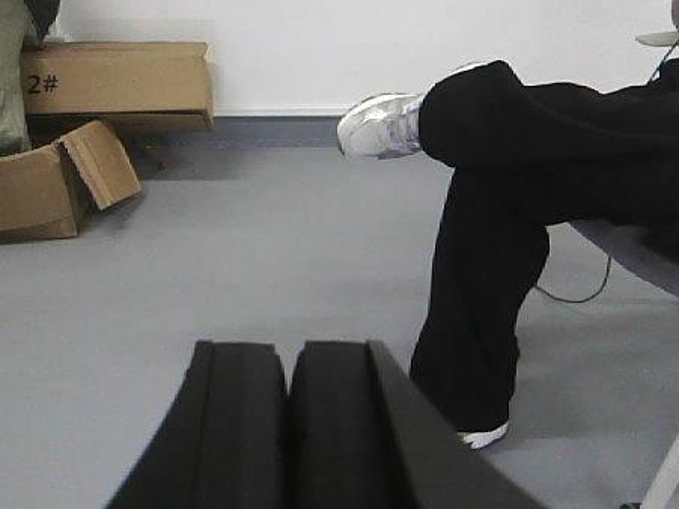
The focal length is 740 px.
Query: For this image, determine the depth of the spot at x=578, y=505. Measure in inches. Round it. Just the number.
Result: 49
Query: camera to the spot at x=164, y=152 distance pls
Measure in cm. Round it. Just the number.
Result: 232
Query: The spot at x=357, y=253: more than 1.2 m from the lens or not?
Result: Yes.
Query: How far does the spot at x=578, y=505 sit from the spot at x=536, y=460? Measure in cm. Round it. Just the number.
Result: 10
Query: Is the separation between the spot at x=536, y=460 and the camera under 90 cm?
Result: No.
